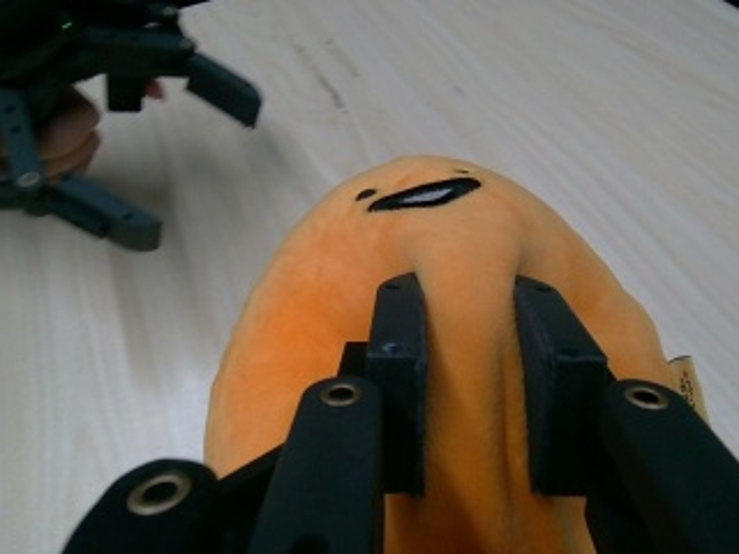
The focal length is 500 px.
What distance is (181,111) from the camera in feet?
1.200

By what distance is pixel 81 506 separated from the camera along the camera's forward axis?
0.215 metres

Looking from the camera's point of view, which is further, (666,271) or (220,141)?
(220,141)

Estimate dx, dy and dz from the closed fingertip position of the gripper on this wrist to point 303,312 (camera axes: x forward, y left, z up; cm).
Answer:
(0.2, 3.3, -0.1)

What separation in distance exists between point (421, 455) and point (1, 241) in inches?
12.76

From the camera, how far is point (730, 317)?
0.754ft

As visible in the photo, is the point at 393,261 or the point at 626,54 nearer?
the point at 393,261

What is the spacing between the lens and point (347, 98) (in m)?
0.357

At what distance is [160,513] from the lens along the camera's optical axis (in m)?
0.053

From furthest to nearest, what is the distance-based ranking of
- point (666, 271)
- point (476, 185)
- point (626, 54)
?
point (626, 54), point (666, 271), point (476, 185)

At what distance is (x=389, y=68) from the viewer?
1.232 feet

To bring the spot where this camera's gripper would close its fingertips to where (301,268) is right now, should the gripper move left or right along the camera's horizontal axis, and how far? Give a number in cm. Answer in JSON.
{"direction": "left", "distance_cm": 3.5}

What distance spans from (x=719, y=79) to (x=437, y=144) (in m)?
0.212

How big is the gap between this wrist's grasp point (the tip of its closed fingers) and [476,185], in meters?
0.034

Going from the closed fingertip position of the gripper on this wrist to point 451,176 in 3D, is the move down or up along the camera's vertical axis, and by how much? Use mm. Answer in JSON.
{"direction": "up", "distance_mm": 33}

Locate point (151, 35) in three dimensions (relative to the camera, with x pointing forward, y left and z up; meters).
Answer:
(0.256, 0.107, 0.119)

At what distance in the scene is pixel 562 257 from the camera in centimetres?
11.6

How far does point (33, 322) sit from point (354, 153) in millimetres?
199

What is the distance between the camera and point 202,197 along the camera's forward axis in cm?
31.4

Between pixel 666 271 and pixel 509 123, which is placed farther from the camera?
pixel 509 123

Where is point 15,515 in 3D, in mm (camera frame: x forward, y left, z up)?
(216, 143, -97)

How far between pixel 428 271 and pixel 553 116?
0.278 metres

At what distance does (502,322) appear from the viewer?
0.286ft

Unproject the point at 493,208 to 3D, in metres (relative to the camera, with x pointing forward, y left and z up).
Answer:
(0.114, -0.029, 0.016)

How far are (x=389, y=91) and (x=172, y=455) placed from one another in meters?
0.268

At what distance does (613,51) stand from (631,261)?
20.0 cm

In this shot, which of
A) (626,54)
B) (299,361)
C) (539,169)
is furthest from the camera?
(626,54)
